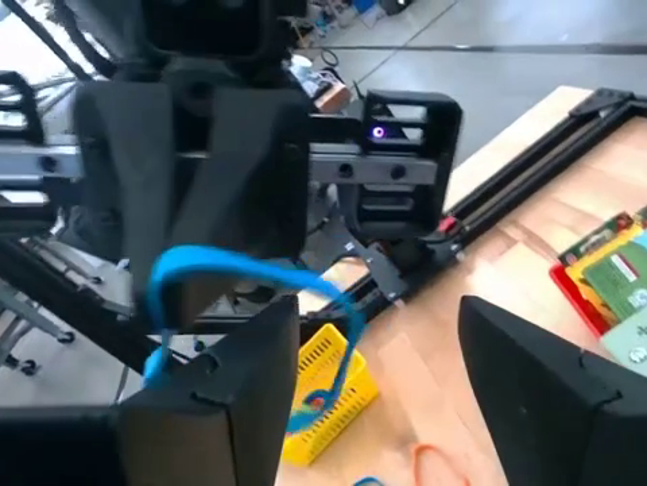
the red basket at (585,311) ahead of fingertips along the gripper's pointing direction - 241 mm
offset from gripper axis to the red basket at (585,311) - 202 mm to the right, 137 mm down
